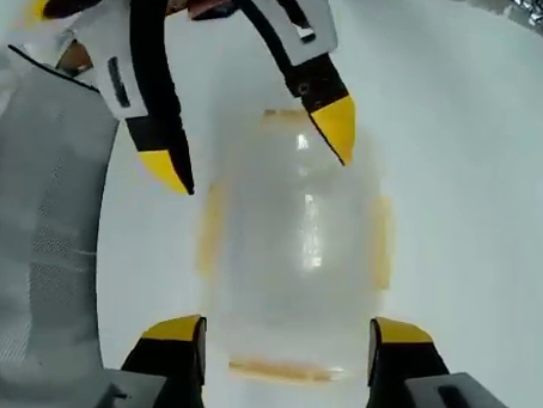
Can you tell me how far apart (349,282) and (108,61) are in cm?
22.4

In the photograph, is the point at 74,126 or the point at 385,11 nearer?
the point at 74,126

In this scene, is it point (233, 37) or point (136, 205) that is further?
point (233, 37)

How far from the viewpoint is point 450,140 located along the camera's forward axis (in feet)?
0.720

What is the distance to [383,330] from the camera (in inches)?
3.39

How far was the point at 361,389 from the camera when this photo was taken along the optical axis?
0.545ft

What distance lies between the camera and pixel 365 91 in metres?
0.254

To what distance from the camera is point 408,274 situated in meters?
0.191

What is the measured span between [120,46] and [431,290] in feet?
0.894

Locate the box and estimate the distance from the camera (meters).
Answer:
(294, 237), 0.219 meters

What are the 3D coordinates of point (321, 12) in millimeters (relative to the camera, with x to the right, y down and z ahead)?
(17, -71, 72)

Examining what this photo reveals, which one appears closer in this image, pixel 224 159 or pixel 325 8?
pixel 325 8

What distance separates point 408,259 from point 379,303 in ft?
0.153

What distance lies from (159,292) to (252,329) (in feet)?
0.329

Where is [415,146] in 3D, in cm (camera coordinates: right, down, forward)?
(14.8, -5.9, 22.5)

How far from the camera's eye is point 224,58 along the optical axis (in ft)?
1.015

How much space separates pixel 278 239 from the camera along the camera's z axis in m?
0.220

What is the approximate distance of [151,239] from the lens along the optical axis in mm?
242
